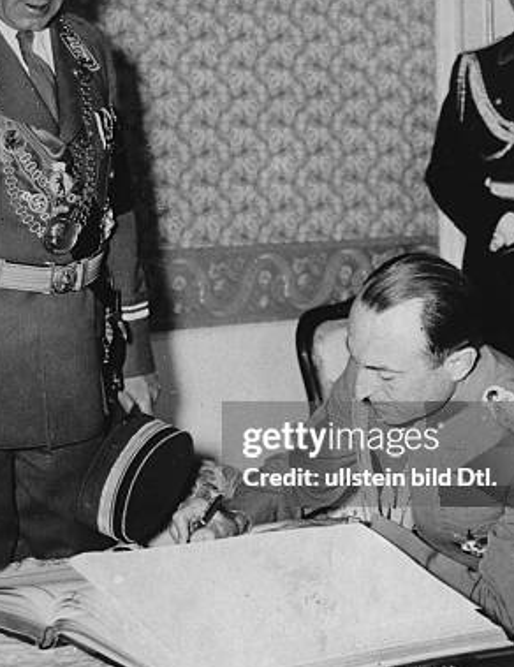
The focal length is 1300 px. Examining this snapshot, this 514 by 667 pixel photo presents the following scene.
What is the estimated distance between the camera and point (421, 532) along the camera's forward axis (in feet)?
5.10

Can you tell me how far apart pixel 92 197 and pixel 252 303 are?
3.36 ft

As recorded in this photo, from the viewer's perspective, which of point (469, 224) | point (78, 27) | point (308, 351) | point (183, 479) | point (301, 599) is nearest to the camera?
point (301, 599)

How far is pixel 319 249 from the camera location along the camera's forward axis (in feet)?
9.08

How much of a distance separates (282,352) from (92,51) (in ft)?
3.56

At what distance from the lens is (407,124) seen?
2822mm

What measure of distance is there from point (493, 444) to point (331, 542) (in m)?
0.42

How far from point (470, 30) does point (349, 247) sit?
0.54 m

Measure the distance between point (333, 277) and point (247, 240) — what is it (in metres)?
0.23

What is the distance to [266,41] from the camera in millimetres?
2624

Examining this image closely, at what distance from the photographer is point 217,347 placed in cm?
265

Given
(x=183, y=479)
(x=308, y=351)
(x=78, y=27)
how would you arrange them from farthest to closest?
(x=308, y=351) → (x=78, y=27) → (x=183, y=479)

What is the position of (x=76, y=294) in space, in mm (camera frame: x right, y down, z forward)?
(-237, -51, 1702)

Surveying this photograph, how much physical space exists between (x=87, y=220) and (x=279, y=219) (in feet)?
3.47

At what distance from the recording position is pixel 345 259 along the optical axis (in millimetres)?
2800

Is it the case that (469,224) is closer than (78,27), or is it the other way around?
(78,27)

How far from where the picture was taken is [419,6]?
9.12 feet

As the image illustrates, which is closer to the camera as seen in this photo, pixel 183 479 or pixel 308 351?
pixel 183 479

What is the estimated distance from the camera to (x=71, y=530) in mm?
1697

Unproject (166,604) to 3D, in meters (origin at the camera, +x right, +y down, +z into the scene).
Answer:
(-0.07, 0.21, 1.03)

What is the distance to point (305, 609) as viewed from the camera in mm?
1057

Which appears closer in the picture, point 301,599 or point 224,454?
point 301,599

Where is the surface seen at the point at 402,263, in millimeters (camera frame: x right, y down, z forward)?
(168, -81, 1498)
